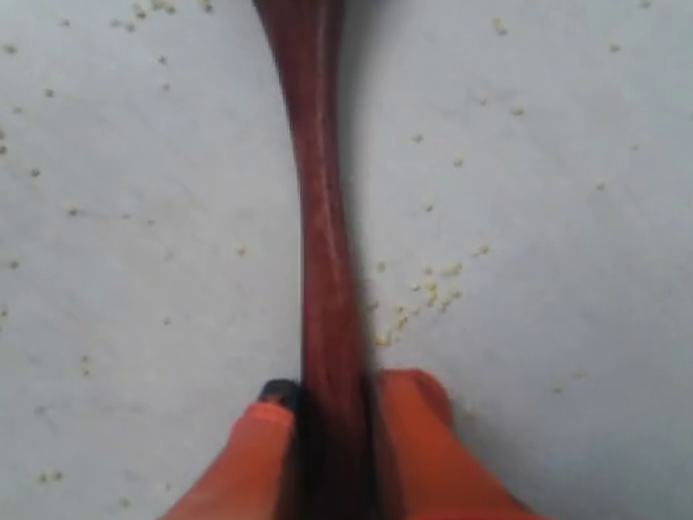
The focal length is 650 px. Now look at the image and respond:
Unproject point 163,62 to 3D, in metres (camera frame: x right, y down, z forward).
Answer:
(-0.032, -0.034, 0.112)

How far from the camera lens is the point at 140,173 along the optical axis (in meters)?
0.115

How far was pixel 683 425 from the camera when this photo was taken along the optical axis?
0.128 m

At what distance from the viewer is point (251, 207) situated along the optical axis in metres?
0.117

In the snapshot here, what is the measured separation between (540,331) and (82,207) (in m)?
0.086

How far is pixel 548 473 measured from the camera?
128 mm

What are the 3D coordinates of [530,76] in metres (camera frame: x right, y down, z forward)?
(0.032, -0.032, 0.116)

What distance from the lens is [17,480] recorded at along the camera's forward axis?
0.401 ft

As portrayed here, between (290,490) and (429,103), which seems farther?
(429,103)

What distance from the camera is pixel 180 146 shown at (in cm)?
11.4

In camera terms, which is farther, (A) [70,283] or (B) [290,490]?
(A) [70,283]

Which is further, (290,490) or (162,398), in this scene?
(162,398)

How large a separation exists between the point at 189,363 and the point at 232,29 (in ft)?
0.197

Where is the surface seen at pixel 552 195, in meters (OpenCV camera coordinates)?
(0.037, -0.012, 0.119)

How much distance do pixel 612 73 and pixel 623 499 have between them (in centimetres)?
8.1

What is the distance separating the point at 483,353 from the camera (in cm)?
12.3

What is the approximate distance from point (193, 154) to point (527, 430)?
8.1 centimetres

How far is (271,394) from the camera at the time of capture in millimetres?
110

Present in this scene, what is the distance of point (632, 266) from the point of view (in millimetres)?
122

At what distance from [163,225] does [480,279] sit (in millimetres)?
59

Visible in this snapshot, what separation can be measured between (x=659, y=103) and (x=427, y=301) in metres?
0.054
